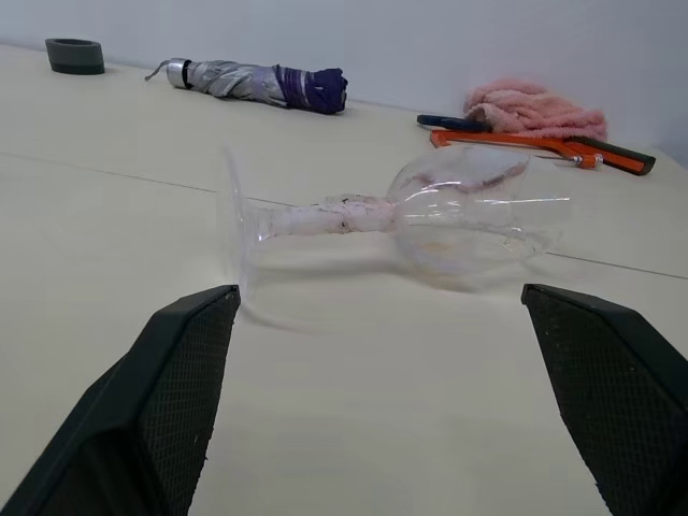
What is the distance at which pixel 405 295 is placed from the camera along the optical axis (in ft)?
0.727

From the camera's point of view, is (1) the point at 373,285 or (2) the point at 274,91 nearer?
(1) the point at 373,285

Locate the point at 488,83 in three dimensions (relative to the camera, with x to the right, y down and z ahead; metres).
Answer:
(0.217, -0.255, 0.611)

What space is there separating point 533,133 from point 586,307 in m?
0.529

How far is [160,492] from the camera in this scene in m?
0.061

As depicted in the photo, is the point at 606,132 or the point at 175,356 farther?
the point at 606,132

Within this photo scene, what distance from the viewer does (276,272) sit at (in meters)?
0.224

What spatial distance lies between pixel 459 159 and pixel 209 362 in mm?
198

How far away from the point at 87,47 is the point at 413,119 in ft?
1.477

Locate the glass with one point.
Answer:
(409, 220)

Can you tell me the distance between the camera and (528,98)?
0.553 meters

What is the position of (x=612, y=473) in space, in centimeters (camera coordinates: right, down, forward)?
(4.5, 3.6, 7.0)

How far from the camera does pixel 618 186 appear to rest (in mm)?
463

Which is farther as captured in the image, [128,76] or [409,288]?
[128,76]

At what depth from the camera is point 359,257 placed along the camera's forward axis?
0.807ft

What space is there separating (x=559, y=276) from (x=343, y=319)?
14.6 cm

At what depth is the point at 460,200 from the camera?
237mm

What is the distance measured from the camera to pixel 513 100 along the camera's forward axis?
1.804 ft
